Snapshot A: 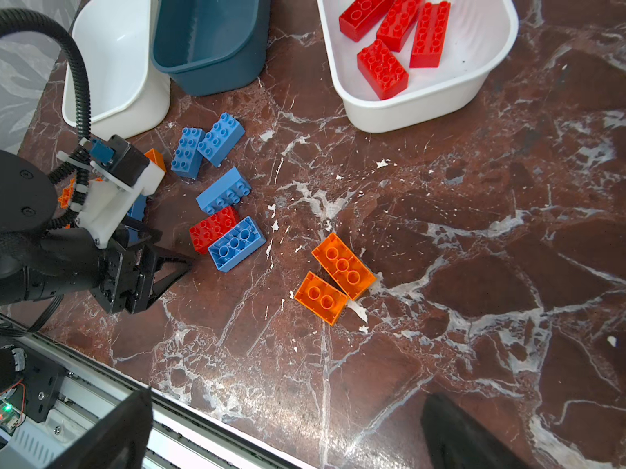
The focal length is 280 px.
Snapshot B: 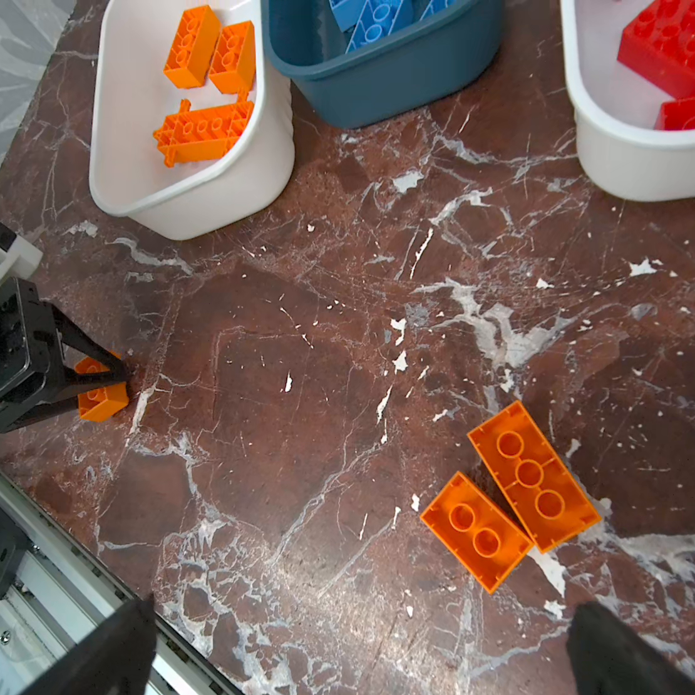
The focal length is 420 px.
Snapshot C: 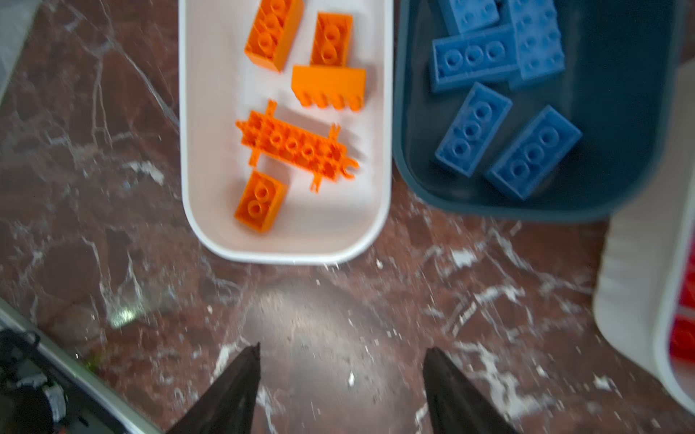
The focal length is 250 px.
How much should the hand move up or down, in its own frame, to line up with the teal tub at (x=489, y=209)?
19 millimetres up
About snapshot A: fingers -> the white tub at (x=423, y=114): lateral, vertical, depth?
152 millimetres right / 73 millimetres up / 255 millimetres forward
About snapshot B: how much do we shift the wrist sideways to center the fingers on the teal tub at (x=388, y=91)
26 millimetres right
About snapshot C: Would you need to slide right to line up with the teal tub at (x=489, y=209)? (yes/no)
Yes
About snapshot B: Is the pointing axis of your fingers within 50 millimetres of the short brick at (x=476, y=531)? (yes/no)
No
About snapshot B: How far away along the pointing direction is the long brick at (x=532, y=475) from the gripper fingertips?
~108 millimetres
